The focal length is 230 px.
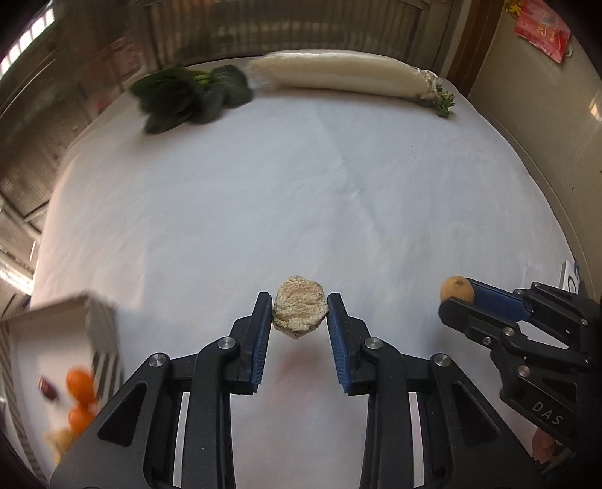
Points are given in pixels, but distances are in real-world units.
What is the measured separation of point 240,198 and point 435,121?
12.71 inches

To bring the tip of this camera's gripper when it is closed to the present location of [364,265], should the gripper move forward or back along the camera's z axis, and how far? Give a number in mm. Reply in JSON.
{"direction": "forward", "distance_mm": 39}

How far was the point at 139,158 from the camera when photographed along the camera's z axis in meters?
0.217

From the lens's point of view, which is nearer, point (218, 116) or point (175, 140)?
point (175, 140)

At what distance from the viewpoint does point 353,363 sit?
2.81 inches

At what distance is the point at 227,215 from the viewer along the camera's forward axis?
0.602 feet

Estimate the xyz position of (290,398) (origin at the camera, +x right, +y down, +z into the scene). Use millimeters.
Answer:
(-5, 98, 124)

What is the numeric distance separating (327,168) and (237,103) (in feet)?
0.552

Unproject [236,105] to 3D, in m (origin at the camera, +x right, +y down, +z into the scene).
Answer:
(-0.083, -0.189, 0.263)

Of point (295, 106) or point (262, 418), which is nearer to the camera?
point (262, 418)

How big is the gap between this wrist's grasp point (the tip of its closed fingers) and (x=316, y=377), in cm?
5.2

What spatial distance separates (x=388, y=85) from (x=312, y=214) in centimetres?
26.8

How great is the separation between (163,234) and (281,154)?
0.442 feet

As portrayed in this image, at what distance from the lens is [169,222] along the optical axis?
0.179 metres

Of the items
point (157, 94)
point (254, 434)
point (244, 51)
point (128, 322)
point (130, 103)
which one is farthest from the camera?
point (244, 51)

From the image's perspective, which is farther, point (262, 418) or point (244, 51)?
point (244, 51)

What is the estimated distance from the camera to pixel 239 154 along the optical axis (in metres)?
0.218

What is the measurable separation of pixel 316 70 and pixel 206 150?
0.190m

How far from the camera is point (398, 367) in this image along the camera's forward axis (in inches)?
2.49

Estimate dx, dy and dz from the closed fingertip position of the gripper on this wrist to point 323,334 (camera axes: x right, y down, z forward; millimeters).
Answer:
(17, 24, 15)

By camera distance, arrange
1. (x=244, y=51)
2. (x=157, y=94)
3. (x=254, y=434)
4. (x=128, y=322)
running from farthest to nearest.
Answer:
1. (x=244, y=51)
2. (x=157, y=94)
3. (x=128, y=322)
4. (x=254, y=434)

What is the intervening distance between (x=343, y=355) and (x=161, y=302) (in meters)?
0.138

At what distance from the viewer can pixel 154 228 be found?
0.574ft

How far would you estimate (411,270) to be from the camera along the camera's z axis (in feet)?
0.554

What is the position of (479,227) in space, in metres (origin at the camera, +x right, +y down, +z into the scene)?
(0.196, -0.020, 0.194)

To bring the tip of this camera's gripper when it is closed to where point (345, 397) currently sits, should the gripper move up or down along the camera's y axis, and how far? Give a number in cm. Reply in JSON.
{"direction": "down", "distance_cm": 6.4}

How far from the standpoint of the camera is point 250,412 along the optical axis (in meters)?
0.118
